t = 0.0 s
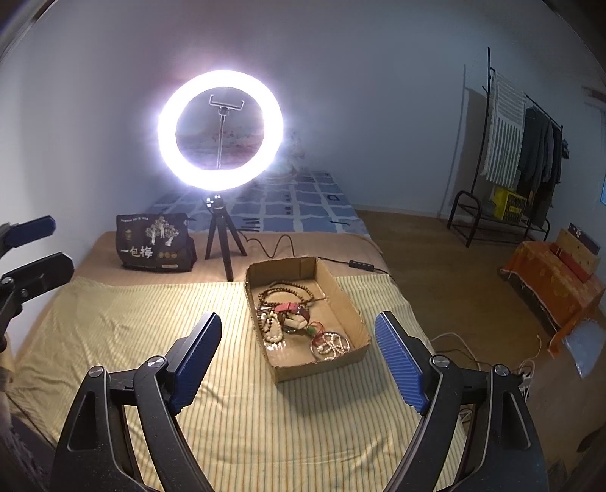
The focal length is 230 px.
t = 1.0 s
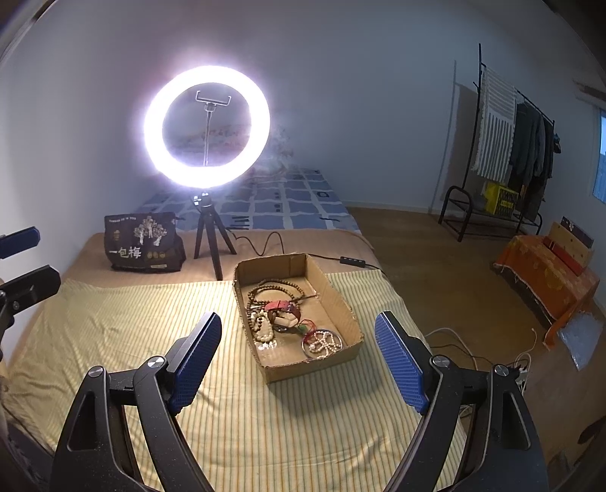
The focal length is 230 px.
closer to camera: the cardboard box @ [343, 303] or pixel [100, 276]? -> cardboard box @ [343, 303]
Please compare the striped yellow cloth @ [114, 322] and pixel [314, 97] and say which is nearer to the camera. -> striped yellow cloth @ [114, 322]
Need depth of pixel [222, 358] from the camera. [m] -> 0.3
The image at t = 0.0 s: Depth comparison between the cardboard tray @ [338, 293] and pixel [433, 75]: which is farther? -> pixel [433, 75]
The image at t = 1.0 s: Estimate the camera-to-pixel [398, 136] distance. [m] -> 1.6
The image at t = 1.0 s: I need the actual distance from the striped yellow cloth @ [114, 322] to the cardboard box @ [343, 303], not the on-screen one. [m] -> 0.5
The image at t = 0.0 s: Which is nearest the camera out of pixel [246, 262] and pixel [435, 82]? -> pixel [246, 262]
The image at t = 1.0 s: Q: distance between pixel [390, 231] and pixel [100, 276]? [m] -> 1.7
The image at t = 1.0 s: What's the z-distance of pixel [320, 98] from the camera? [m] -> 1.4
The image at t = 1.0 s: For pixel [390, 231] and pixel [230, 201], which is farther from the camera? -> pixel [390, 231]
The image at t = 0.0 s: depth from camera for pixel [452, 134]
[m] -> 1.5
